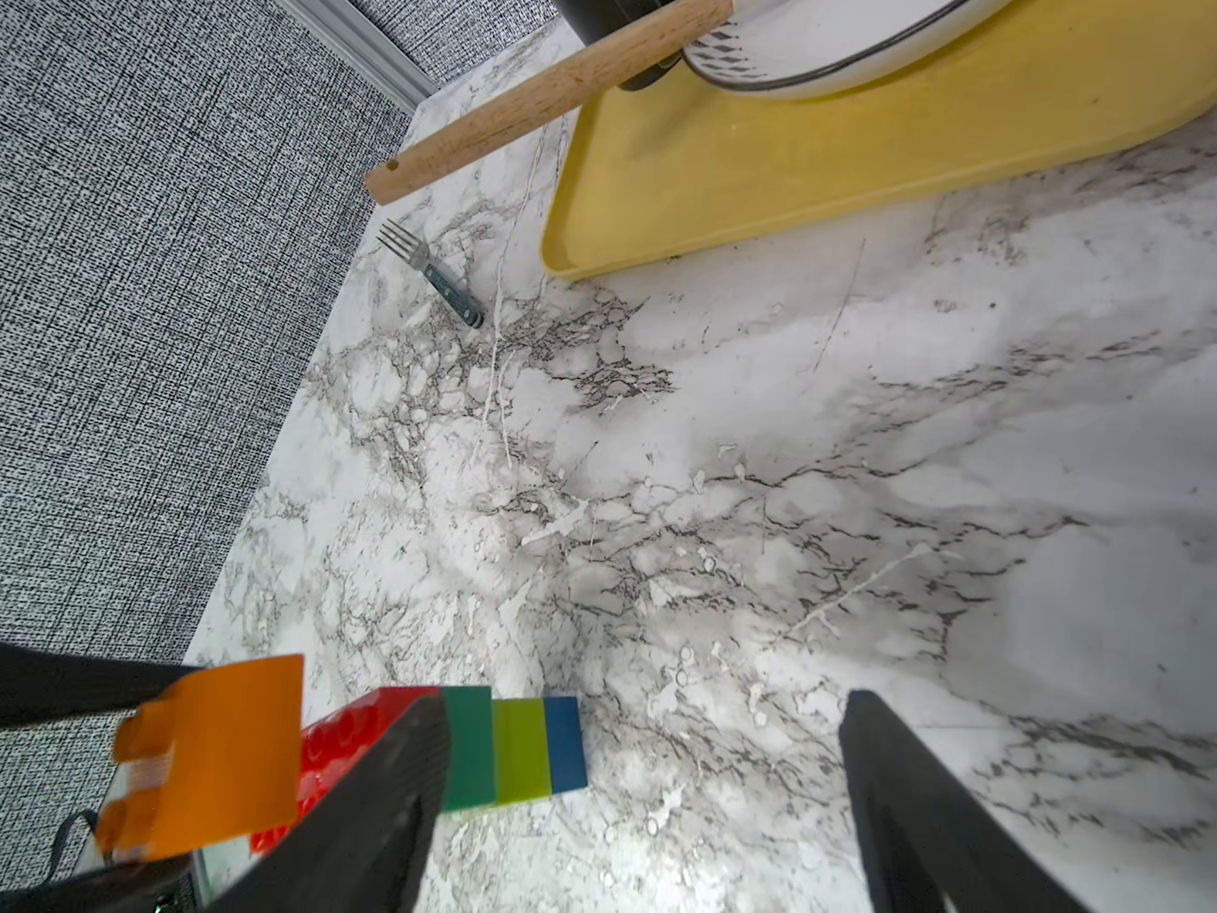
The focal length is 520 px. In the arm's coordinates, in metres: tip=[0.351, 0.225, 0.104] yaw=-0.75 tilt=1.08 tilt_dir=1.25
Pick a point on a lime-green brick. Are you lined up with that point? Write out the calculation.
Lime-green brick: at (522, 769)
Going straight down, the gripper lands at: (826, 727)
Error right in the image ~ -0.102 m
Error up in the image ~ -0.014 m
Image right, in the arm's axes = (cos(yaw), sin(yaw)) = (cos(-0.75), sin(-0.75)) = (0.732, -0.682)
Image up, in the arm's axes = (-sin(yaw), cos(yaw)) = (0.682, 0.732)
Move = error right * image right + error up * image up = -0.102 * (0.732, -0.682) + (-0.014) * (0.682, 0.732) = (-0.084, 0.059) m
Target = tip + move = (0.351, 0.225) + (-0.084, 0.059) = (0.267, 0.284) m
Distance to move = sqrt((-0.084)**2 + 0.059**2) = 0.103 m
Lined up (within 0.02 m)? 0.103 >= 0.02, so no
